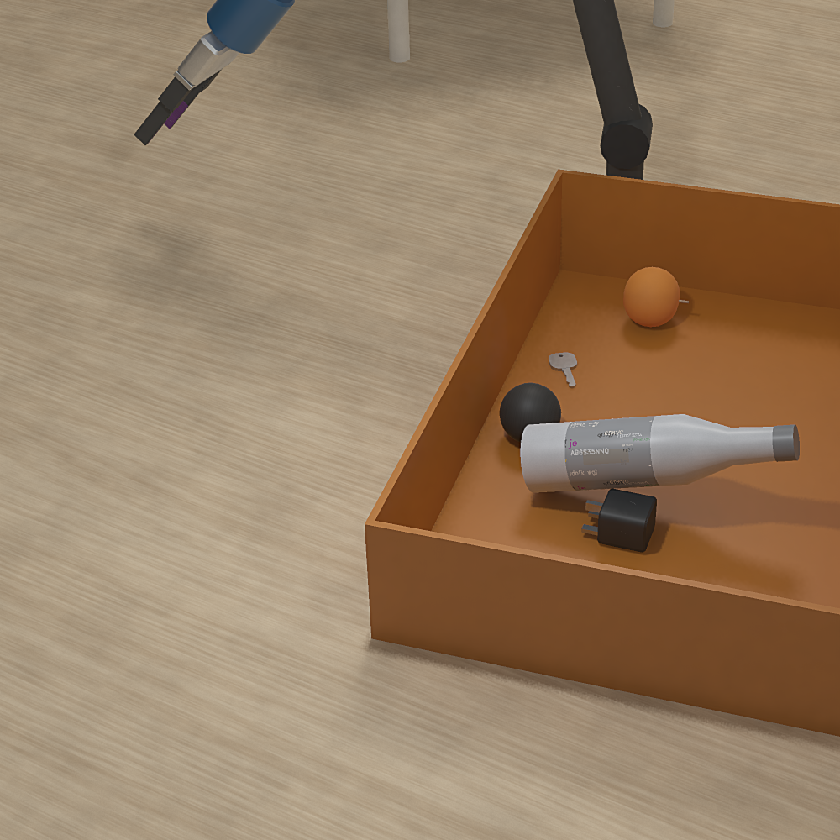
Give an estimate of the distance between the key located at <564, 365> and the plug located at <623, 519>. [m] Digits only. 0.28
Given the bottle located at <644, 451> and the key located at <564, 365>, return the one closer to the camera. bottle
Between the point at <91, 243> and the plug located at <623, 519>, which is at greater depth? point at <91, 243>
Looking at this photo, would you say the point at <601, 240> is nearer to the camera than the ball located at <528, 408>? No.
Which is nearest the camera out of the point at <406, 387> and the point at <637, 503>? point at <637, 503>
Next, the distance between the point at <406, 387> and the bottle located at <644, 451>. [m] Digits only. 0.31
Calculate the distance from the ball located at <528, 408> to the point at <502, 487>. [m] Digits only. 0.08
